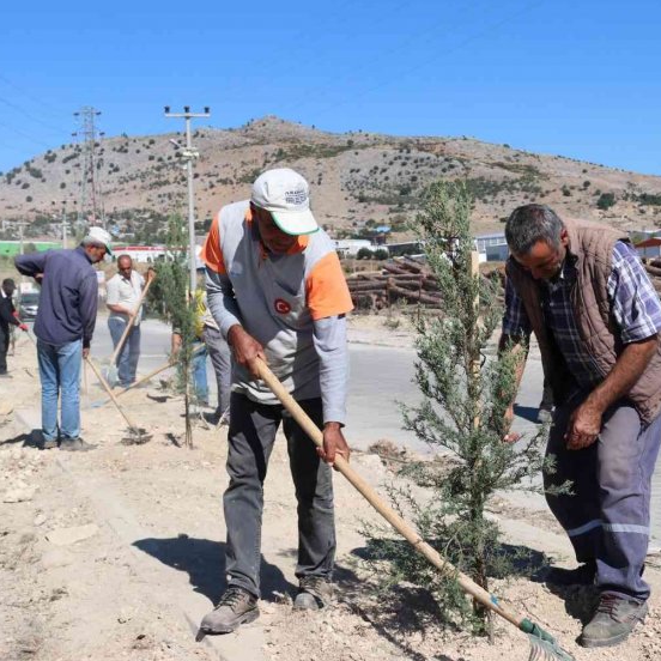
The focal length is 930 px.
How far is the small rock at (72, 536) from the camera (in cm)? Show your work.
Edge pixels: (45, 538), (98, 530)
True size ≈ 31.5 cm
Size in pixels = √((98 − 45)² + (538 − 530)²) = 54 px
Distance from the camera = focal length × true size ÷ size in pixels = 930 × 31.5 ÷ 54 = 542.5 cm
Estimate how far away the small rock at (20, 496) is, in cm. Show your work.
Edge pixels: (2, 497), (34, 493)
True size ≈ 22.9 cm
Size in pixels = √((34 − 2)² + (497 − 493)²) = 32 px
Distance from the camera = focal length × true size ÷ size in pixels = 930 × 22.9 ÷ 32 = 665.5 cm
